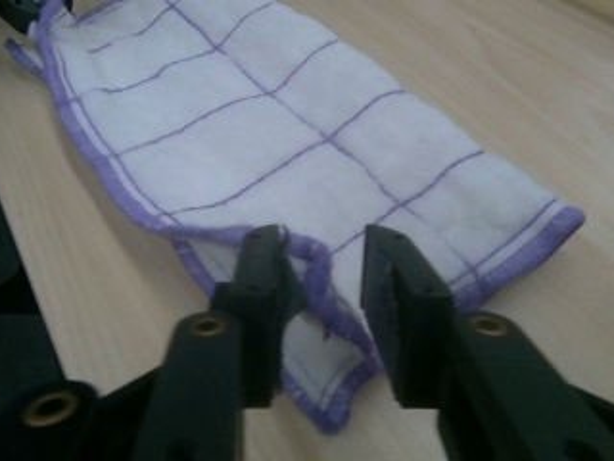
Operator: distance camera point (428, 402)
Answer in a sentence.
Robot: Looking through the camera, point (428, 402) is about 7.8 cm away.
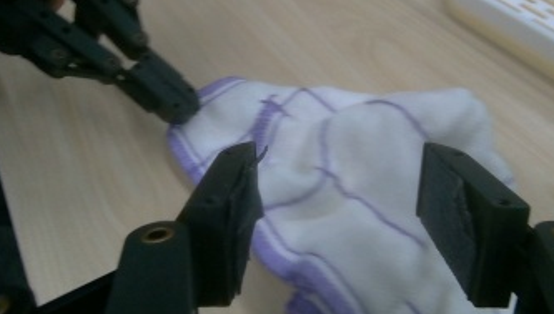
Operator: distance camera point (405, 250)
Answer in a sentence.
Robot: Looking through the camera, point (405, 250) is about 15.1 cm away.
